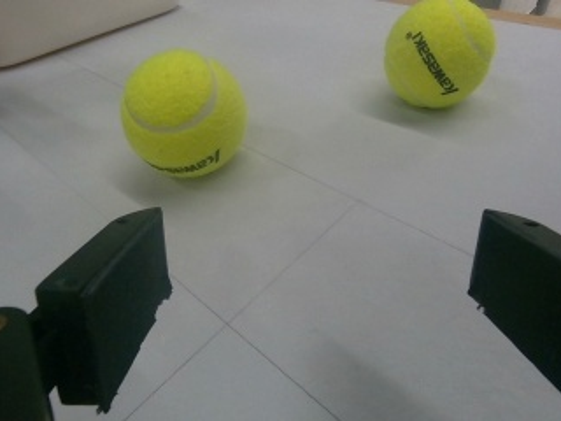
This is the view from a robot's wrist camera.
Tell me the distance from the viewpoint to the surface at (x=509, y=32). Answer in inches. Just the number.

13.7

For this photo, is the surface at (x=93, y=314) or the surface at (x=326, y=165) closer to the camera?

surface at (x=93, y=314)

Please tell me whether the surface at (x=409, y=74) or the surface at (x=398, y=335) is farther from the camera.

surface at (x=409, y=74)

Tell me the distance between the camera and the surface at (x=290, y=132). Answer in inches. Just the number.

9.9

